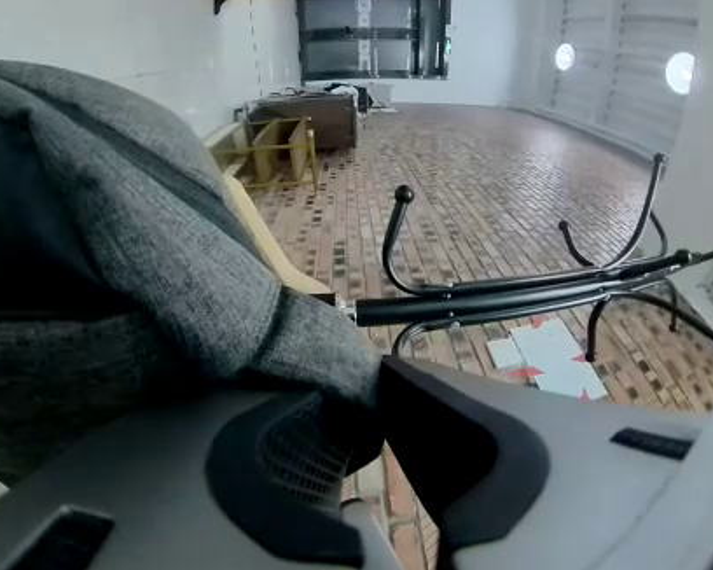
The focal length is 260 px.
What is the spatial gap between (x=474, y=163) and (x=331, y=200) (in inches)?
46.79

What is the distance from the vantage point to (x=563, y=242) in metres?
1.01

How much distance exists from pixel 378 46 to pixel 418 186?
3.88 m

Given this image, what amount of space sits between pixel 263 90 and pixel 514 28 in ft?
15.26

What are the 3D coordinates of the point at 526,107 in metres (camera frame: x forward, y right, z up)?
(3.826, 3.383, 3.362)

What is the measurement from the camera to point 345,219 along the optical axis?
1.23 metres

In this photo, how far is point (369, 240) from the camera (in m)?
1.10

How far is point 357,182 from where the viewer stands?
5.022ft

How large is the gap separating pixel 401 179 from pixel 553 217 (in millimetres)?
924

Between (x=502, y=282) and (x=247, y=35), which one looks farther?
(x=247, y=35)

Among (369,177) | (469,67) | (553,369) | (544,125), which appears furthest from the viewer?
(469,67)

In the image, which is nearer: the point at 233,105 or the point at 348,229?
the point at 348,229

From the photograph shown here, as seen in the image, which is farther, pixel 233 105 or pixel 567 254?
pixel 233 105

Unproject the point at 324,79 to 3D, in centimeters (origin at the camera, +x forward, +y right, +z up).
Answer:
(369.7, -61.2, 352.9)

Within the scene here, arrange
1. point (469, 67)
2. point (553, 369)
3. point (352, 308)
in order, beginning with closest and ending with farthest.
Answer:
point (352, 308), point (553, 369), point (469, 67)

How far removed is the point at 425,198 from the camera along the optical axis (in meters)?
1.35

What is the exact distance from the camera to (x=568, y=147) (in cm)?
215.3

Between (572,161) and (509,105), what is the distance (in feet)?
10.60

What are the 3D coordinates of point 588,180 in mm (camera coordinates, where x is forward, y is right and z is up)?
(1506, 1793, 723)

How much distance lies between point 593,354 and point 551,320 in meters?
0.49

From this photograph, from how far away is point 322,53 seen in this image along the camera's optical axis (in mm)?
3381

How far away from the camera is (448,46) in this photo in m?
3.24

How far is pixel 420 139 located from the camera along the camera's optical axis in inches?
86.65
